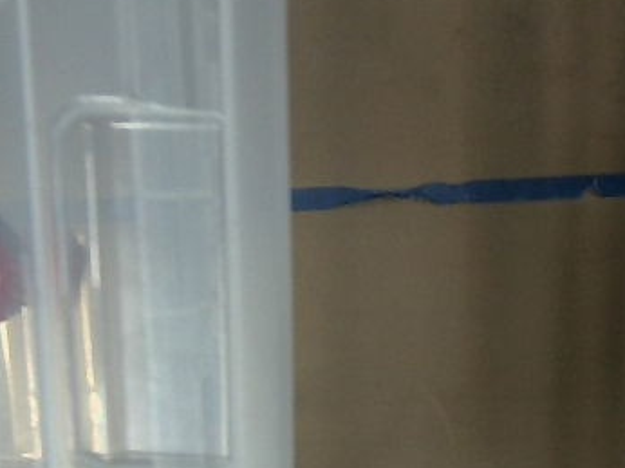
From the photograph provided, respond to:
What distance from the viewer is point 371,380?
381mm

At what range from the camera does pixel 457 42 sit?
361 mm

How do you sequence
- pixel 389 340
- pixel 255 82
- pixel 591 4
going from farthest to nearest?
pixel 389 340 → pixel 591 4 → pixel 255 82

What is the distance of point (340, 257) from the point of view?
37.8 cm

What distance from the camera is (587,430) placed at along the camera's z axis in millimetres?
368

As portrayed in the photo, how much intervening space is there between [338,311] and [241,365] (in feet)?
0.642

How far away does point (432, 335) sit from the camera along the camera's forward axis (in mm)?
375

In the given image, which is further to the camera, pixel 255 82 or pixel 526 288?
pixel 526 288

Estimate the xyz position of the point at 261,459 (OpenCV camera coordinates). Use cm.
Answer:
(-1.2, 5.1, 18.8)

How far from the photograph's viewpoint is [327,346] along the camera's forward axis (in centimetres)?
38.3

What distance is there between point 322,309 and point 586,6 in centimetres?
17.2

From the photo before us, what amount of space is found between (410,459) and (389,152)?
0.141m

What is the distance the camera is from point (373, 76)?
1.209 feet

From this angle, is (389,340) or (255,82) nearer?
(255,82)

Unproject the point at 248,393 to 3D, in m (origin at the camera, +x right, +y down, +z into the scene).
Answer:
(-0.014, 0.036, 0.187)

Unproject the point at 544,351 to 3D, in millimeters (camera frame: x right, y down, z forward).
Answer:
(104, 52, 368)

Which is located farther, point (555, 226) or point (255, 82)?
point (555, 226)

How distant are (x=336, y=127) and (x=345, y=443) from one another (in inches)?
5.70

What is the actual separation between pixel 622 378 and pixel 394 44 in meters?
0.178

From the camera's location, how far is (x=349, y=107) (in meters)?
0.371

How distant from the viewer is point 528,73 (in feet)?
1.175

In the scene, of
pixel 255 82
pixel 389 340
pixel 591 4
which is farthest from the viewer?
pixel 389 340

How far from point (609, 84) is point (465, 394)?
0.149 metres
